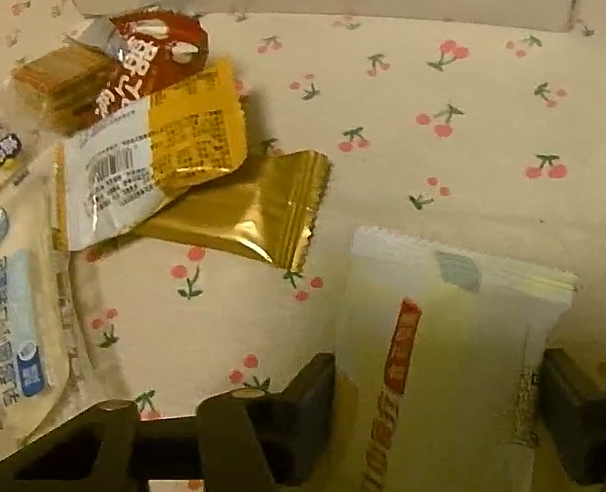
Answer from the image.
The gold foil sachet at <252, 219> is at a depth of twenty centimetres.
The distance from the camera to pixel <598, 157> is nineteen centimetres.
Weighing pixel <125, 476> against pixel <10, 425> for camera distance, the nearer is pixel <125, 476>.
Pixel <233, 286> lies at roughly twenty centimetres from the camera.
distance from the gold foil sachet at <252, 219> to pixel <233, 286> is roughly two centimetres
